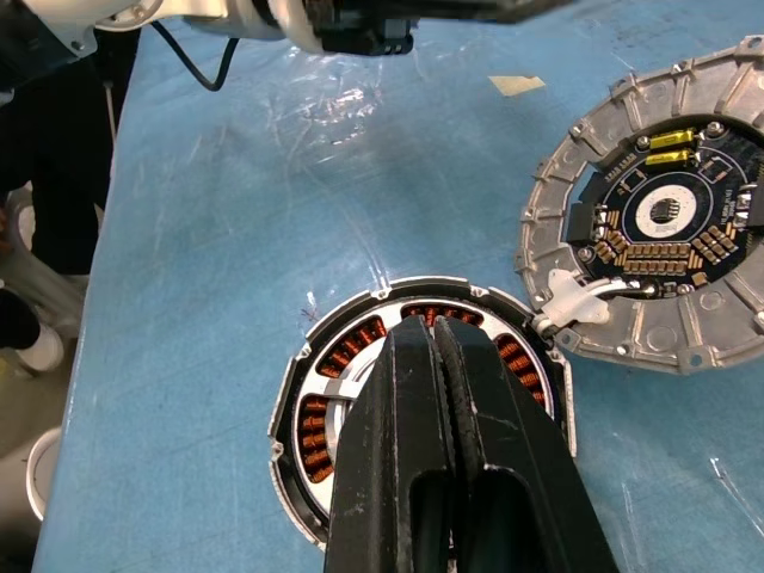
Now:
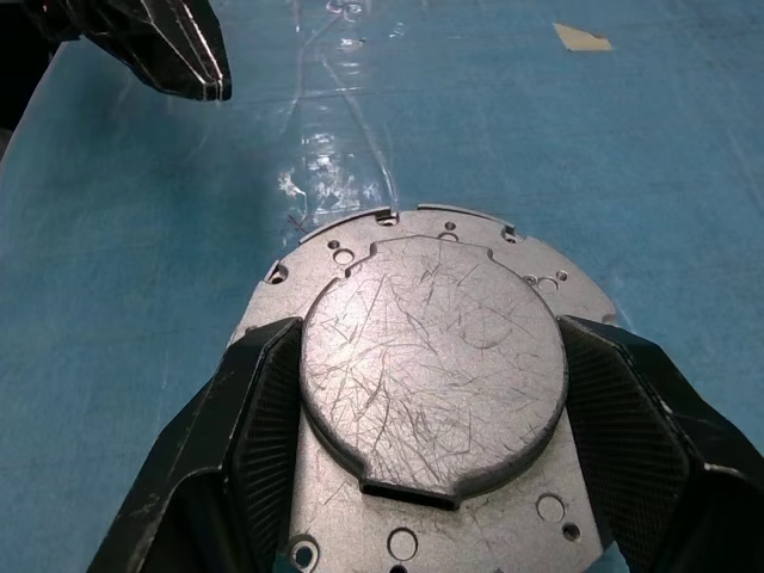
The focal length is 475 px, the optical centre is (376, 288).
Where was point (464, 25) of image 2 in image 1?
[414, 102]
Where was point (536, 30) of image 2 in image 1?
[475, 87]
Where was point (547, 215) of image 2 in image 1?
[511, 251]
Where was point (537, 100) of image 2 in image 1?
[487, 151]
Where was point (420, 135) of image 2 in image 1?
[394, 211]
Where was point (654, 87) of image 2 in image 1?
[587, 108]
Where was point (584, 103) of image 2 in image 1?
[527, 141]
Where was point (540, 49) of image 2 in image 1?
[481, 104]
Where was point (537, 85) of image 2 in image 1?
[484, 137]
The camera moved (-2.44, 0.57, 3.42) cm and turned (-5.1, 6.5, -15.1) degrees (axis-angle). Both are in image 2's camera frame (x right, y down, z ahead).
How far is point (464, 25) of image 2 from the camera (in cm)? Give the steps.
Match in image 1: (414, 102)
Lens distortion: small
With the camera's turn undone = (414, 102) rotated by (5.1, -6.5, 15.1) degrees = (415, 64)
Shift in x = 415 - 464 = -49 px
Pixels from centre = 415 - 376 = 39 px
Depth = (focal length · move right - pixels from centre · move ahead) / shift = (475 · (-2.44) - 39 · 3.42) / (-49) = (-1159 - 133.38) / (-49) = -1292.38 / (-49) = 26.4 cm
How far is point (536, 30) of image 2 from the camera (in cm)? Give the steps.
Match in image 1: (475, 87)
Lens distortion: small
With the camera's turn undone = (475, 87) rotated by (5.1, -6.5, 15.1) degrees = (478, 68)
Shift in x = 478 - 536 = -58 px
Pixels from centre = 478 - 376 = 102 px
Depth = (focal length · move right - pixels from centre · move ahead) / shift = (475 · (-2.44) - 102 · 3.42) / (-58) = (-1159 - 348.84) / (-58) = -1507.84 / (-58) = 26.0 cm
